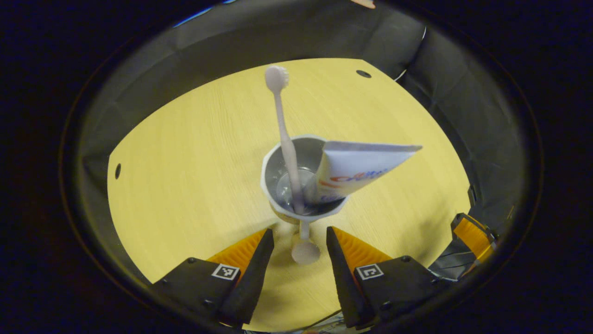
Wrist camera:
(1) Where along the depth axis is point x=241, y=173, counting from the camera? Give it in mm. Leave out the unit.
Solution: 284
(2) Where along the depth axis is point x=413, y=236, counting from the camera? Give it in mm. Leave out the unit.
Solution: 251
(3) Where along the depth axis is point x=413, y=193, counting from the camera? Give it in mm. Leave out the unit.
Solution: 291
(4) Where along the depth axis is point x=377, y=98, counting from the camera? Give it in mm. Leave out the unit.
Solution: 393
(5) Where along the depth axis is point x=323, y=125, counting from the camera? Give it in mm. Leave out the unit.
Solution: 327
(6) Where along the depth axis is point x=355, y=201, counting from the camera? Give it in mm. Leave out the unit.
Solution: 278
